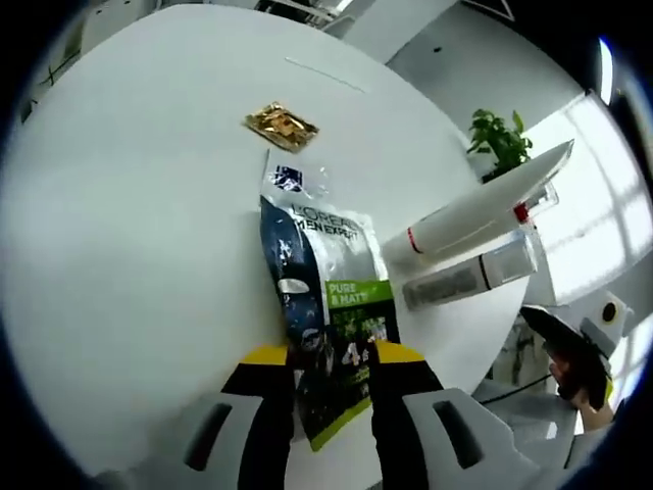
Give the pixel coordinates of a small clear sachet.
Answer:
[291,179]

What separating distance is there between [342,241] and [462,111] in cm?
285.3

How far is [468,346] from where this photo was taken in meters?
0.228

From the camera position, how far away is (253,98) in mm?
188

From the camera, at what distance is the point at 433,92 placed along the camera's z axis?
2.109m

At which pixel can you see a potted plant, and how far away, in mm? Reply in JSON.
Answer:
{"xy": [500, 153], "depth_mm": 607}

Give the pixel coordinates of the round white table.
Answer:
(133, 225)

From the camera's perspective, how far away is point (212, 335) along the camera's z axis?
0.329 feet

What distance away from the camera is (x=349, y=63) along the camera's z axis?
44.4 cm

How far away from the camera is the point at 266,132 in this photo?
0.176 metres

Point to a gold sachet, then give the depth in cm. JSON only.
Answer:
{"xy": [278, 125], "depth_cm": 18.7}

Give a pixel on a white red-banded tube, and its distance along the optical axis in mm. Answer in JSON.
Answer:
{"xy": [480, 209], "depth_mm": 123}

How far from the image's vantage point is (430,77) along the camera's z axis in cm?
205.3

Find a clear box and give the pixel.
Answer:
(469, 281)

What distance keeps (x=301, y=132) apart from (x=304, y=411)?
9.39 inches

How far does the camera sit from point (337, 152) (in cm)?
22.1

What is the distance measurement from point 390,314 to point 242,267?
0.119m

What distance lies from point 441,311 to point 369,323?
12.0 cm

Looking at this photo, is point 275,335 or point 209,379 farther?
point 275,335

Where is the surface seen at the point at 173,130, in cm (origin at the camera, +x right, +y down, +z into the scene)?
(-13.2, -9.6, 12.6)

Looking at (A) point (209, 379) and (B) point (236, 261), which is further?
(B) point (236, 261)

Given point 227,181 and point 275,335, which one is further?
point 227,181

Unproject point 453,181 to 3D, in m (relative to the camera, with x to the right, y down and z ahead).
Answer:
(0.288, -0.149, 0.432)
